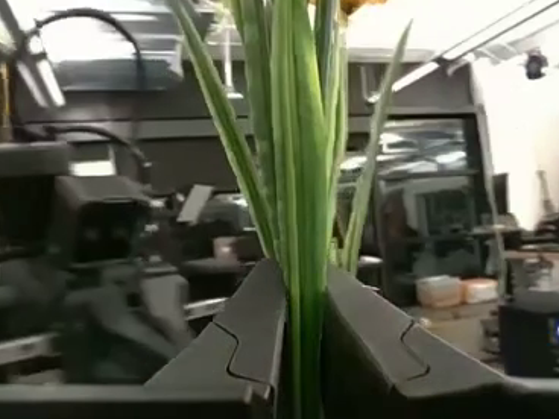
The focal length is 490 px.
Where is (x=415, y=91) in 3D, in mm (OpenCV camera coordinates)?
(1275, -1111, 4673)

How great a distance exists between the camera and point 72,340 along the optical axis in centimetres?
24.7

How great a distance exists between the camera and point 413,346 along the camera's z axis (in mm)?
68

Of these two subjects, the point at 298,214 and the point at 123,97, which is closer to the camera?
the point at 298,214

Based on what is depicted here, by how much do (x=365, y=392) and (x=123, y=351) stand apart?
0.206m

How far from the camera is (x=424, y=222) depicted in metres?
4.684

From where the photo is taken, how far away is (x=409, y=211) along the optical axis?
185.56 inches

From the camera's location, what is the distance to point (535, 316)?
10.137 ft

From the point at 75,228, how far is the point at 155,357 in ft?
0.304

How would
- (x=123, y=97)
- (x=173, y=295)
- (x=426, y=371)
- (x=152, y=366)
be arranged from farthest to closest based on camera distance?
1. (x=123, y=97)
2. (x=173, y=295)
3. (x=152, y=366)
4. (x=426, y=371)

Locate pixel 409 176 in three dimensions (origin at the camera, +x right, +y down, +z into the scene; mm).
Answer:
(1227, -313, 4731)

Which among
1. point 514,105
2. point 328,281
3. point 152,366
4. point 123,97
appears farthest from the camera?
point 514,105

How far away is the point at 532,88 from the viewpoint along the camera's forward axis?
4281 millimetres

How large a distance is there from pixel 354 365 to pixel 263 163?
0.053 meters

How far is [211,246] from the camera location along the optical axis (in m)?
3.662

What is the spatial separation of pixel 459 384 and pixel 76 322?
229 mm

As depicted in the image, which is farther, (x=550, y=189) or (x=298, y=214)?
(x=550, y=189)

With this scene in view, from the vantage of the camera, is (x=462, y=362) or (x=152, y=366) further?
(x=152, y=366)

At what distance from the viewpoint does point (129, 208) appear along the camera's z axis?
29.2 centimetres

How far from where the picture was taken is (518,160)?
4.229 m

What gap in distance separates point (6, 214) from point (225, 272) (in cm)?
14.7

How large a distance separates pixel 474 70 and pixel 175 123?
2785 mm

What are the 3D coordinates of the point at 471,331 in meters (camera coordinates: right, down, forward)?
(1.526, 0.972, 3.993)
